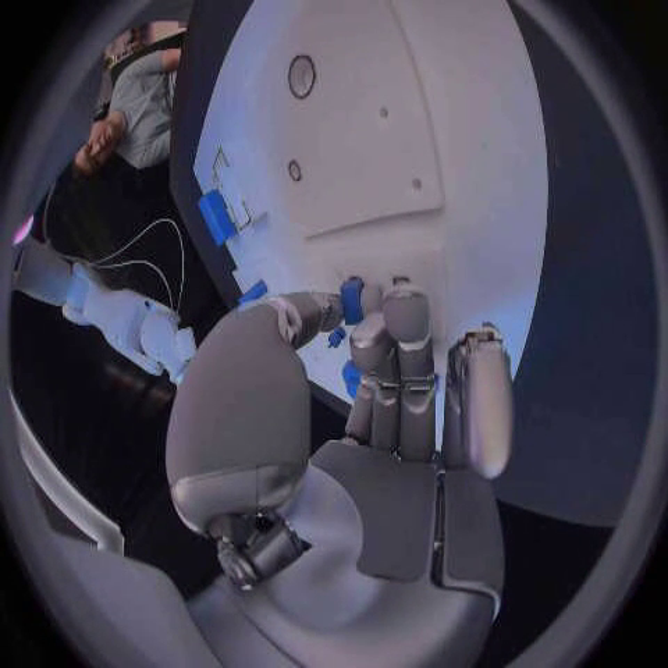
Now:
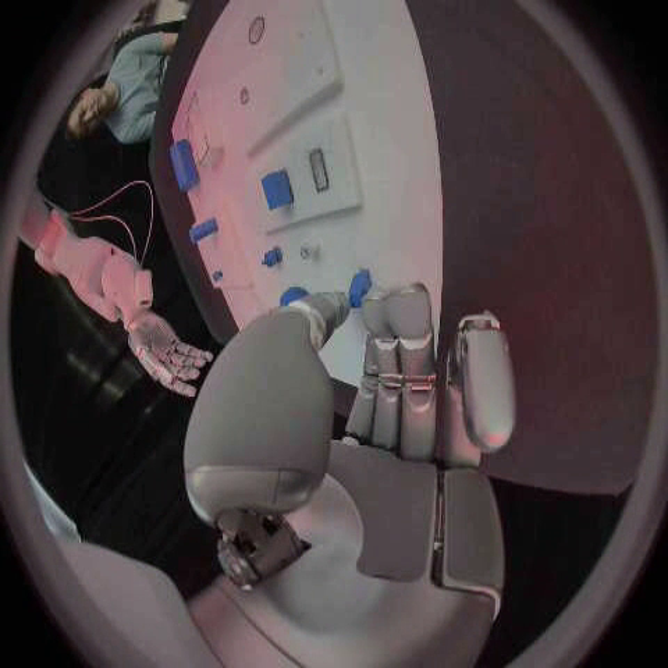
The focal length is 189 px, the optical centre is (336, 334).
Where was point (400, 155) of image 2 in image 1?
[495, 307]
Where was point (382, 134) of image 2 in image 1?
[482, 282]
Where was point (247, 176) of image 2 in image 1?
[305, 256]
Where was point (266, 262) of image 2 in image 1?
[331, 342]
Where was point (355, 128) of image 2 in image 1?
[453, 265]
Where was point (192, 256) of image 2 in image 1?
[232, 289]
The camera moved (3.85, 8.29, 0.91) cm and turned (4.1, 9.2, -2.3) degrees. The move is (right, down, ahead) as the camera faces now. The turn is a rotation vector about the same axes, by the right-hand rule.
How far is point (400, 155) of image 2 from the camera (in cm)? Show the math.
Same point in image 1: (495, 307)
Lens distortion: too large to triangulate
Estimated depth: about 8.9 cm
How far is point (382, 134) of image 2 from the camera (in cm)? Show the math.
Same point in image 1: (482, 282)
Lens distortion: too large to triangulate
Estimated depth: about 8.7 cm
